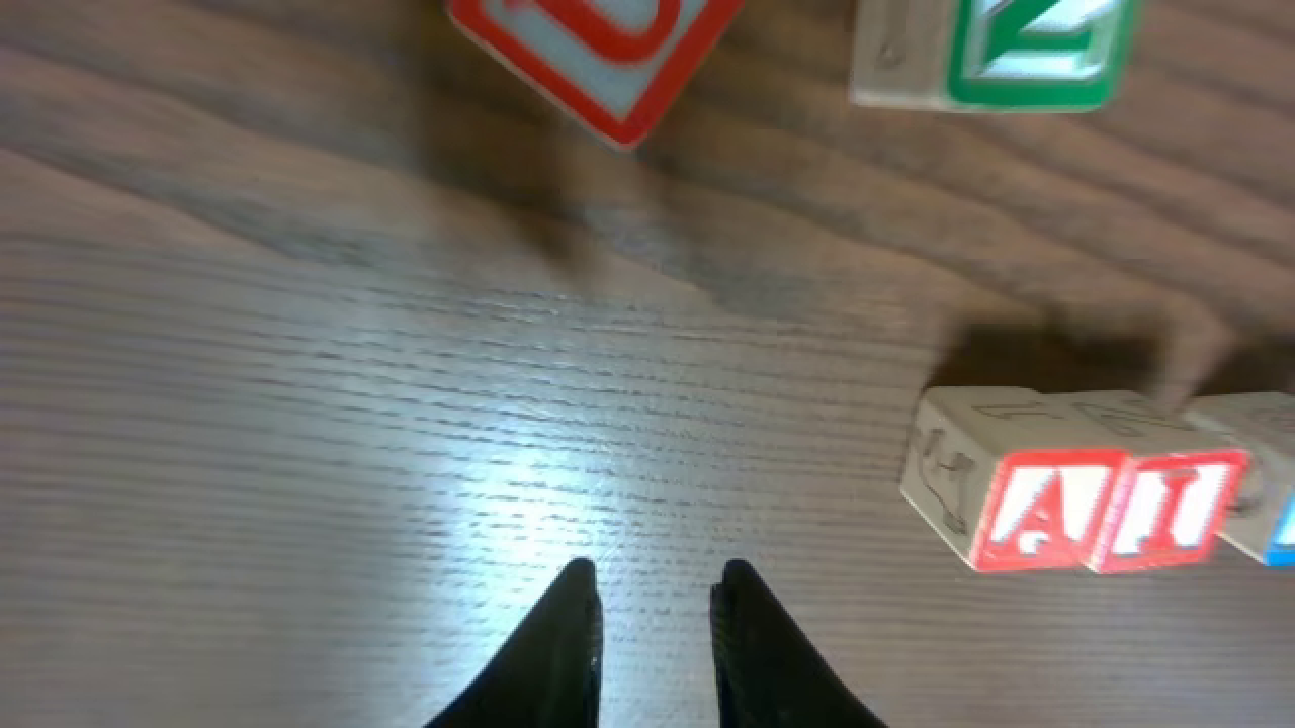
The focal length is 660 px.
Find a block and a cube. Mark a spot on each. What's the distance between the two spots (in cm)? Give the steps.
Block: pixel (1014, 468), depth ≈ 12.8 cm
Cube: pixel (1184, 472), depth ≈ 13.6 cm
Difference in the image plane ≈ 4.1 cm
Depth difference = 13.6 − 12.8 = 0.8 cm
Straight-line distance = √(difference in the image plane² + depth difference²) = √(4.1² + 0.8²) = 4.2 cm
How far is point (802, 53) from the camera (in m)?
0.119
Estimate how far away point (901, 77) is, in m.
0.106
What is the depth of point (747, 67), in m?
0.119
